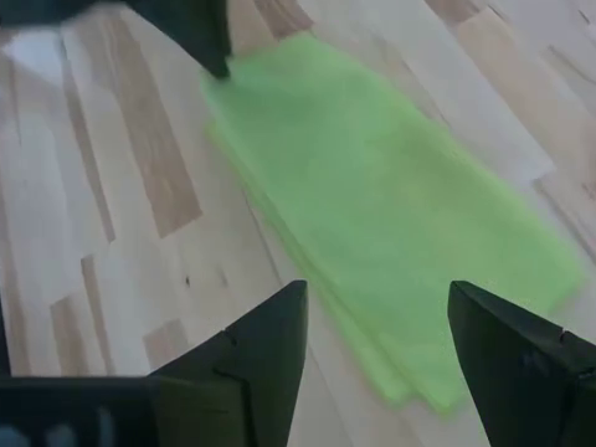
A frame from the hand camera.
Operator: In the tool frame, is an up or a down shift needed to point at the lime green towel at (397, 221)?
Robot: down
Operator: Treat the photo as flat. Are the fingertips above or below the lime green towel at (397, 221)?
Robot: below
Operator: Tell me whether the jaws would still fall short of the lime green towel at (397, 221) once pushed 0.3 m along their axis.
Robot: no
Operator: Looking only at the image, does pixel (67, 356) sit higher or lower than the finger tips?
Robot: lower
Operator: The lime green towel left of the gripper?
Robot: no
